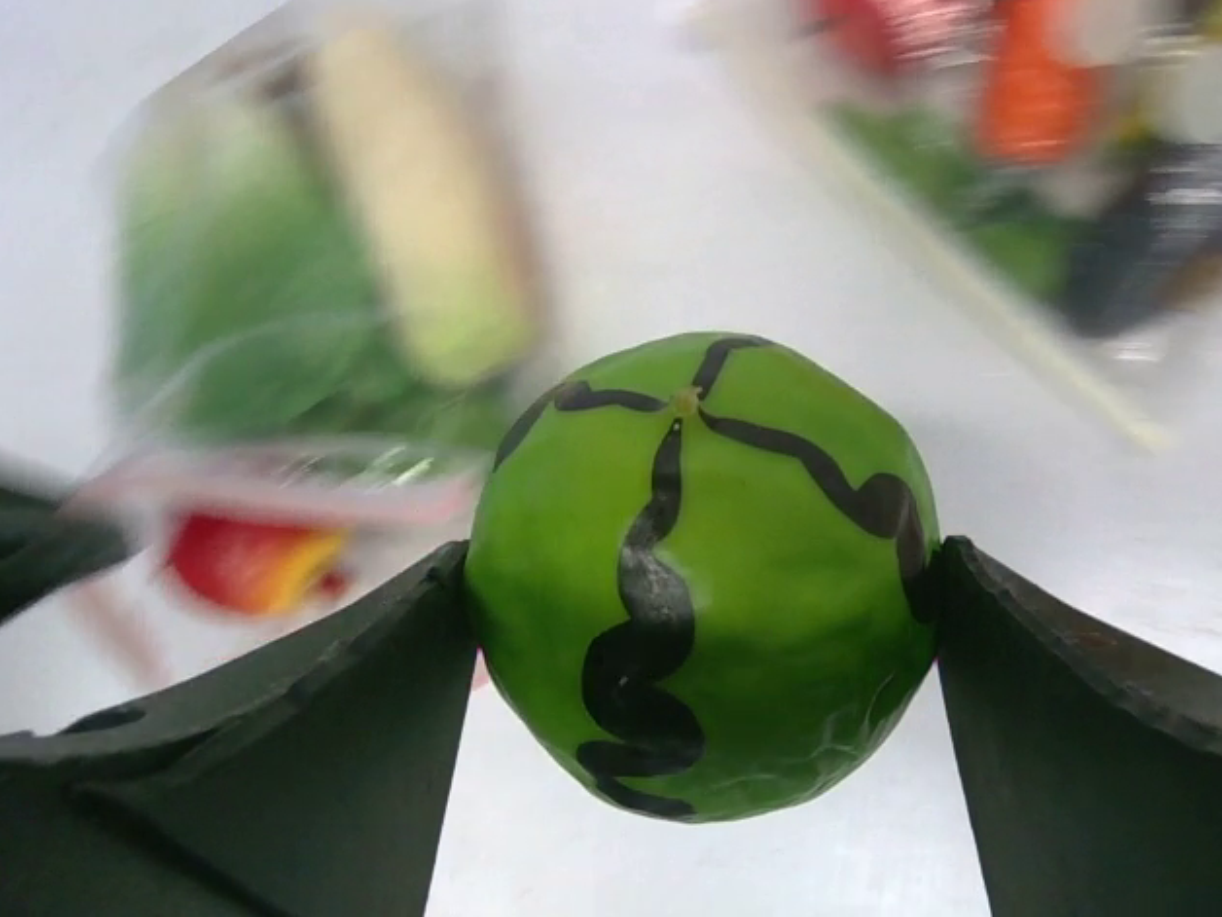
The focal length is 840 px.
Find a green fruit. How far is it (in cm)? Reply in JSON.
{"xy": [705, 522], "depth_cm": 11.0}
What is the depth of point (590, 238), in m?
0.394
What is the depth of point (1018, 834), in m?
0.107
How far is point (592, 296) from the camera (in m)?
0.390
